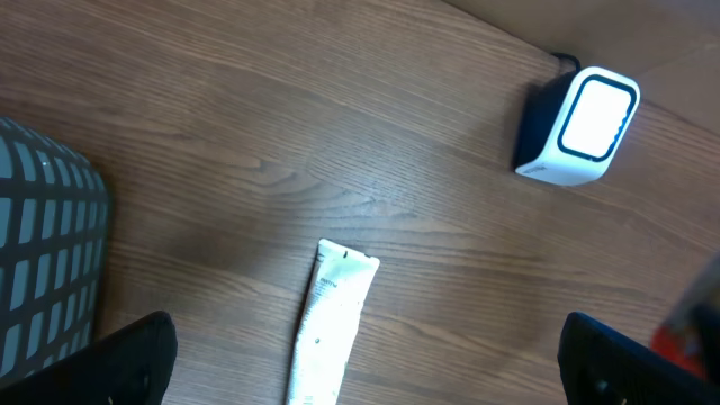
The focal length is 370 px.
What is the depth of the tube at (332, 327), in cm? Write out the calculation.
Real size ≈ 6.1 cm
Edge pixels: (301, 320), (356, 333)
Apparent size = √((356 − 301)² + (333 − 320)²) = 57 px
Distance = focal length × real size / apparent size = 370 × 6.1 / 57 = 39.6 cm
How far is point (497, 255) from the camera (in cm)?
45.2
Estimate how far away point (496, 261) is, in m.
0.452
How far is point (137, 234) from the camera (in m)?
0.361
